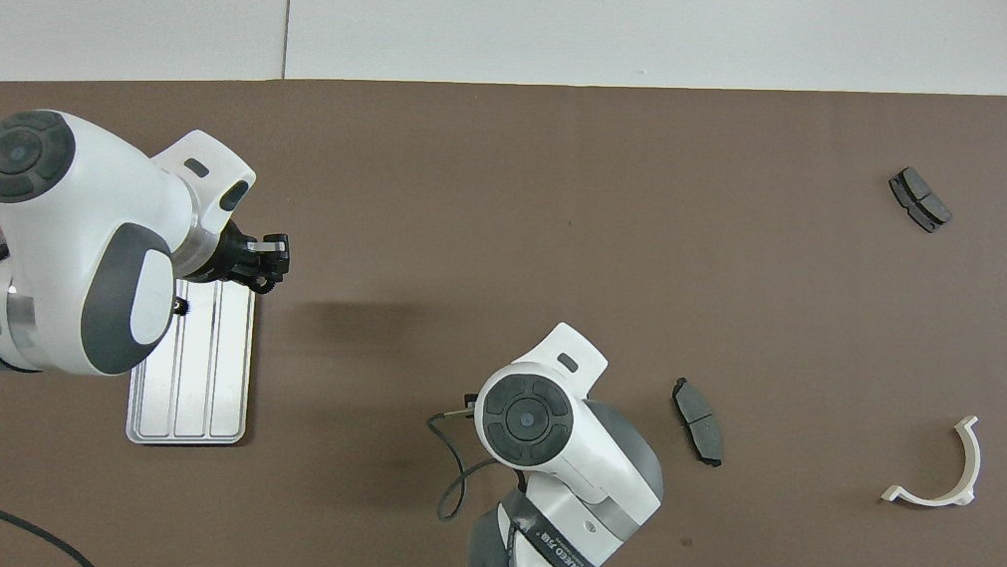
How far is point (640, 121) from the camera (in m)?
0.927
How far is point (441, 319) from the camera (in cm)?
88.8
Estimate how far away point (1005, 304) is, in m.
0.894
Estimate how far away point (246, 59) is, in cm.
93.5
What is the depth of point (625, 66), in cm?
94.0
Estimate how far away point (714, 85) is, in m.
0.934
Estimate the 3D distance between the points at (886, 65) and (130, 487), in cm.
114.1
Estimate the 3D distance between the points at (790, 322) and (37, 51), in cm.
109.1
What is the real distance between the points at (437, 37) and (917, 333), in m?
0.757
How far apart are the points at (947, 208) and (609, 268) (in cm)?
45.5
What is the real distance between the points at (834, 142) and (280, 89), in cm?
75.3
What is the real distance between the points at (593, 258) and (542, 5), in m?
0.375
